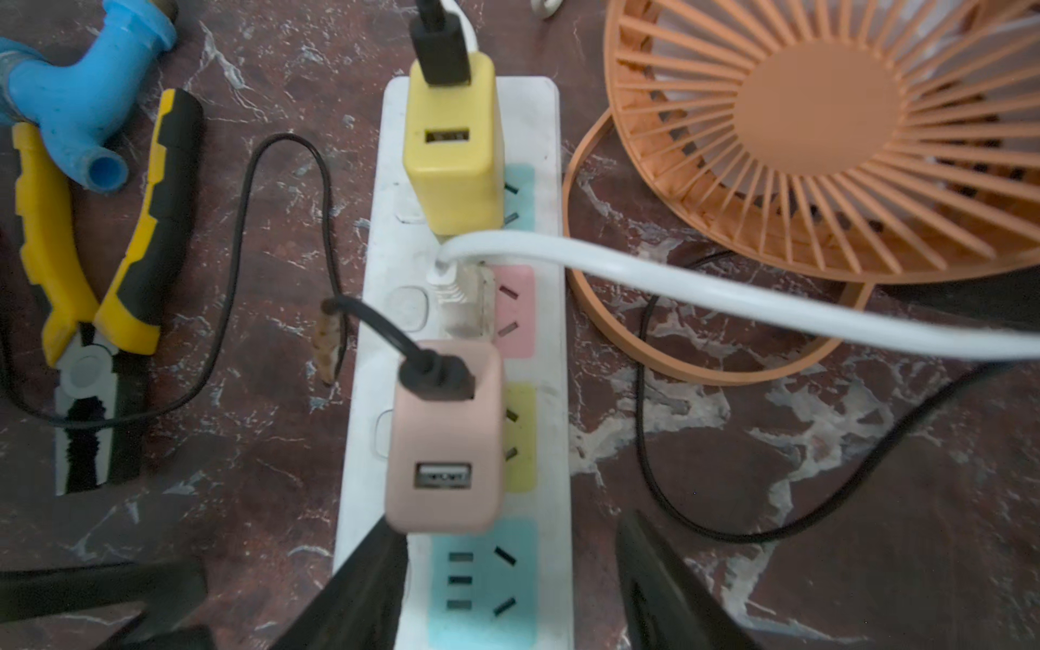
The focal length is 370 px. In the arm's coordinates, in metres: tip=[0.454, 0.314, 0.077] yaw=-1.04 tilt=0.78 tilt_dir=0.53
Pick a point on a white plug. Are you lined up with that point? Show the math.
White plug: at (459, 292)
Spot straight below the gripper: (514, 511)
Offset right in the image ≈ -0.017 m
Offset up in the image ≈ 0.058 m
Image right, in the arm's axes = (cos(yaw), sin(yaw)) = (cos(-1.04), sin(-1.04)) = (0.506, -0.862)
Image up, in the arm's axes = (-sin(yaw), cos(yaw)) = (0.862, 0.506)
Move = offset right × image right + offset up × image up = -0.017 × (0.506, -0.862) + 0.058 × (0.862, 0.506) = (0.041, 0.044) m
New position = tip + move = (0.454, 0.314) + (0.041, 0.044) = (0.495, 0.358) m
Length of the move = √(0.041² + 0.044²) = 0.060 m
Lined up (within 0.02 m)? 0.060 ≥ 0.02, so no
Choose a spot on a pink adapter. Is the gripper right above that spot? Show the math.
Pink adapter: at (445, 445)
Spot straight below the gripper: (514, 511)
Offset right in the image ≈ -0.016 m
Offset up in the image ≈ 0.019 m
Image right, in the arm's axes = (cos(yaw), sin(yaw)) = (cos(-1.04), sin(-1.04)) = (0.506, -0.862)
Image up, in the arm's axes = (-sin(yaw), cos(yaw)) = (0.862, 0.506)
Move = offset right × image right + offset up × image up = -0.016 × (0.506, -0.862) + 0.019 × (0.862, 0.506) = (0.008, 0.023) m
New position = tip + move = (0.454, 0.314) + (0.008, 0.023) = (0.462, 0.337) m
Length of the move = √(0.008² + 0.023²) = 0.024 m
Lined up (within 0.02 m)? 0.024 ≥ 0.02, so no
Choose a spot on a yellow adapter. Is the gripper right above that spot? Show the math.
Yellow adapter: at (453, 163)
Spot straight below the gripper: (514, 511)
Offset right in the image ≈ -0.017 m
Offset up in the image ≈ 0.088 m
Image right, in the arm's axes = (cos(yaw), sin(yaw)) = (cos(-1.04), sin(-1.04)) = (0.506, -0.862)
Image up, in the arm's axes = (-sin(yaw), cos(yaw)) = (0.862, 0.506)
Move = offset right × image right + offset up × image up = -0.017 × (0.506, -0.862) + 0.088 × (0.862, 0.506) = (0.067, 0.059) m
New position = tip + move = (0.454, 0.314) + (0.067, 0.059) = (0.521, 0.373) m
Length of the move = √(0.067² + 0.059²) = 0.089 m
Lined up (within 0.02 m)? 0.089 ≥ 0.02, so no
